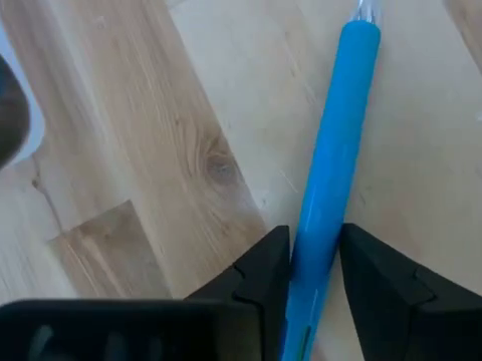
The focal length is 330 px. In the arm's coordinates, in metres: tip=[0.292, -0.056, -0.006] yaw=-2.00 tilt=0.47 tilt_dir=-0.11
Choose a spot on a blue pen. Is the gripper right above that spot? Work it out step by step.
Blue pen: at (326, 197)
Where the gripper would land: (317, 240)
Gap right in the picture ≈ 0.003 m
Gap up in the picture ≈ 0.015 m
Picture right, in the arm's axes = (cos(yaw), sin(yaw)) = (cos(-2.00), sin(-2.00)) = (-0.416, -0.909)
Picture up, in the arm's axes = (-sin(yaw), cos(yaw)) = (0.909, -0.416)
Move = gap right × picture right + gap up × picture up = 0.003 × (-0.416, -0.909) + 0.015 × (0.909, -0.416) = (0.012, -0.009) m
Target = tip + move = (0.292, -0.056) + (0.012, -0.009) = (0.304, -0.065) m
Distance to move = √(0.012² + (-0.009)²) = 0.015 m
Lined up (within 0.02 m)? 0.015 < 0.02, so yes
